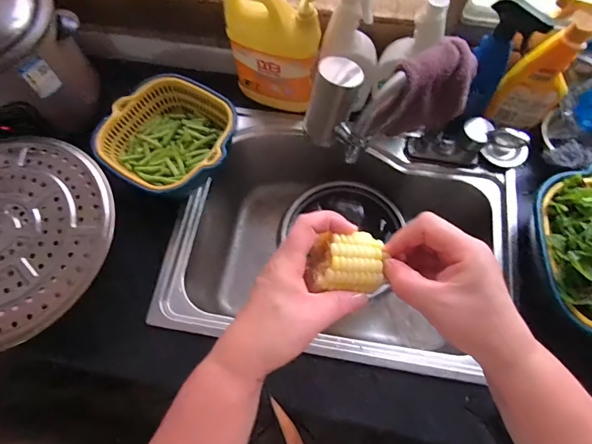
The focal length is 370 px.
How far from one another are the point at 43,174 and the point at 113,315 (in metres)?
0.317

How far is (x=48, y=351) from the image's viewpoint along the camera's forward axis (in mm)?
639

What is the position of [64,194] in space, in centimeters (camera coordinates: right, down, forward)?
(-34.0, -4.1, 55.1)

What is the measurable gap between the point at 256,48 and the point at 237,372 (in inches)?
20.10

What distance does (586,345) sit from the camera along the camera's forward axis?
1.898ft

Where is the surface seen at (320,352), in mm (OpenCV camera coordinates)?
(38, 197, 566)

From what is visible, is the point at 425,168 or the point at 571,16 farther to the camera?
the point at 425,168

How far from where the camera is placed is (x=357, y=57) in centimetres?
60.7

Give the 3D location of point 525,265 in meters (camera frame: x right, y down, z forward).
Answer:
(0.388, 0.073, 0.631)

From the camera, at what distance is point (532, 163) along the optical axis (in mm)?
659

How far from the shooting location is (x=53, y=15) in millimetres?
591

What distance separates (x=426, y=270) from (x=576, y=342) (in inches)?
17.87

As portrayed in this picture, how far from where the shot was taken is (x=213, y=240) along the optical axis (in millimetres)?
734

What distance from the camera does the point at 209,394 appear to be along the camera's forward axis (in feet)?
0.828

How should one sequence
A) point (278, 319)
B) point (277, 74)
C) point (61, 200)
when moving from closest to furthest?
point (278, 319), point (61, 200), point (277, 74)

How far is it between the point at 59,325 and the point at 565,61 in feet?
3.064

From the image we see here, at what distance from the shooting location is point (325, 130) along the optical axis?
0.507m

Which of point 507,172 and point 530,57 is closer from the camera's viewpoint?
point 530,57

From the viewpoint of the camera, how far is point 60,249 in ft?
1.712

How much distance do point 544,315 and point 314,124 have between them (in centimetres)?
49.7

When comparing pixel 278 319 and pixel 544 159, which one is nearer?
pixel 278 319

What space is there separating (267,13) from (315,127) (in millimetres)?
197

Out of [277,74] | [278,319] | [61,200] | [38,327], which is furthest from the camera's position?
[277,74]
